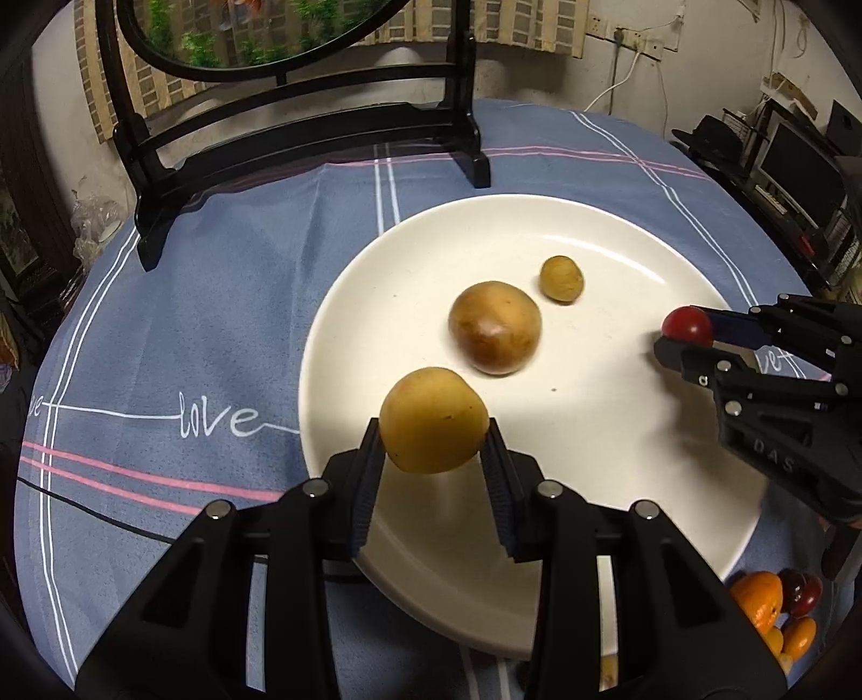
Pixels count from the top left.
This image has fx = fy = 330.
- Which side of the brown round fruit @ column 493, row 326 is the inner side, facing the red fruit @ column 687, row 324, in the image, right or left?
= right
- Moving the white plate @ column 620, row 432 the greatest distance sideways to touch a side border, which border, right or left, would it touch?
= left
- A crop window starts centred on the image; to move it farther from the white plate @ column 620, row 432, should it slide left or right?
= left
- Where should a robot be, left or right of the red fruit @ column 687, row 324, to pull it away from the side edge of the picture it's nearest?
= left
